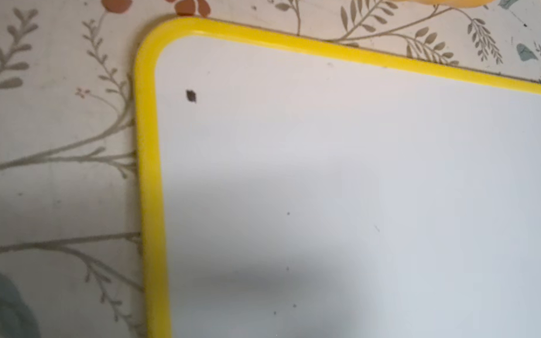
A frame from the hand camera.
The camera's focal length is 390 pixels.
How far off is point column 297, row 217 from whoever took this picture, in cm? 13.2 cm
Give me the depth of point column 306, row 189. Use cm. 13.6 cm
In this picture, how far from the camera is point column 88, row 103, in cm? 11.3 cm
What's the distance to point column 337, row 68 from the camera position, in cm? 15.9 cm
So how far away from us is point column 143, row 219 in this picture, in cm? 11.0 cm
How far is point column 303, row 107 from where the picture was taken, in cm? 14.5 cm
Would you say point column 299, row 68 sits under 30 cm away from the camera? Answer yes or no. yes
